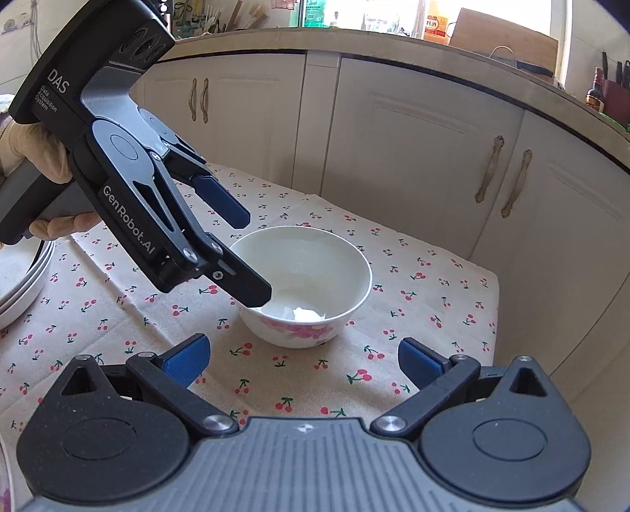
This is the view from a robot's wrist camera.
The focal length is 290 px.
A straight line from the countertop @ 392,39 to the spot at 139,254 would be 53.3 cm long.
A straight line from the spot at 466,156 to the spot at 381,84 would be 21.8 cm long.
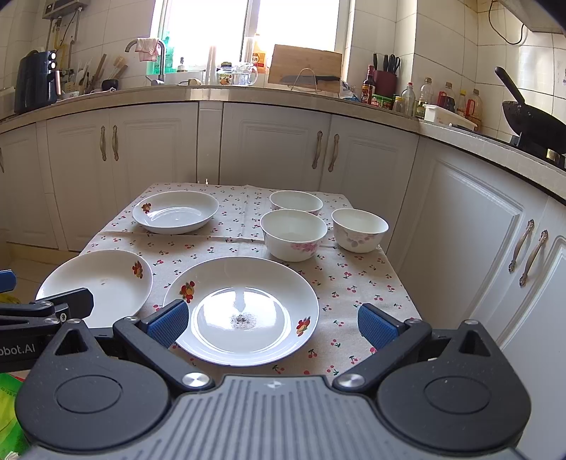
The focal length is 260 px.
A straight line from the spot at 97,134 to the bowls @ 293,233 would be 90.5 cm long.
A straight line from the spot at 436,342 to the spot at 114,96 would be 105.1 cm long.
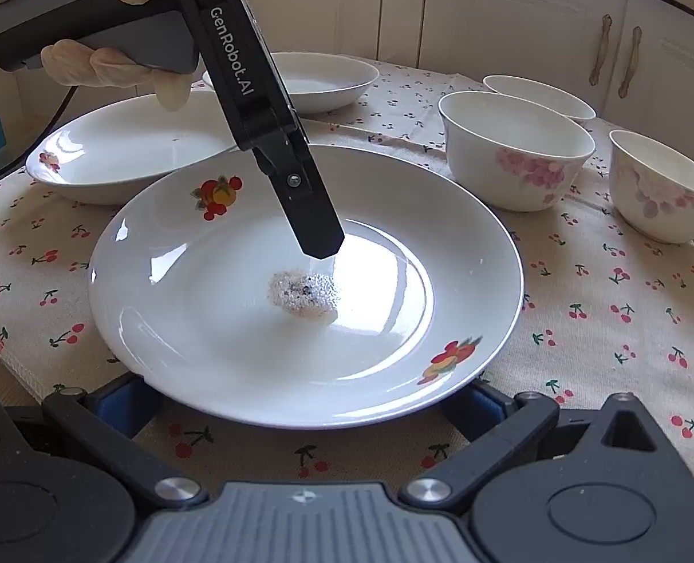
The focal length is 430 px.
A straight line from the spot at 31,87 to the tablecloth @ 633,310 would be 196.2 cm long.
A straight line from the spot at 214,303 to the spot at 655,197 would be 27.6 cm long.
